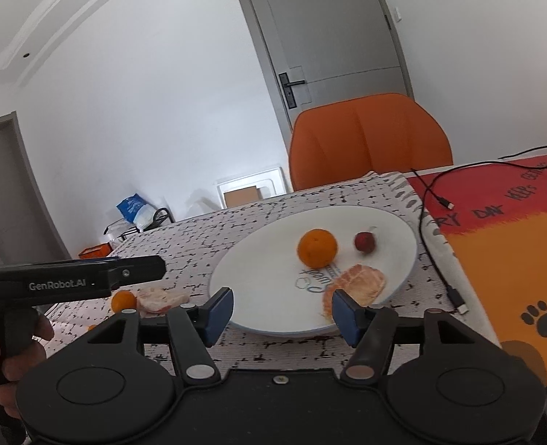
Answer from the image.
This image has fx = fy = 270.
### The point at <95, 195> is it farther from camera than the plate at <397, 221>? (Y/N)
Y

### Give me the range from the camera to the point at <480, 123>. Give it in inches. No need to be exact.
31 inches

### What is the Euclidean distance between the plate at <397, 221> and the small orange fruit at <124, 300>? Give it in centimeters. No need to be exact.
34 centimeters

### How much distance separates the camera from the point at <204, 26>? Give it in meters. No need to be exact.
1.41 meters

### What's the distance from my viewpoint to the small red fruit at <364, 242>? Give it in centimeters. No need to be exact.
27 centimeters

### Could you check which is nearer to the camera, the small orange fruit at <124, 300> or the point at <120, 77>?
The small orange fruit at <124, 300>

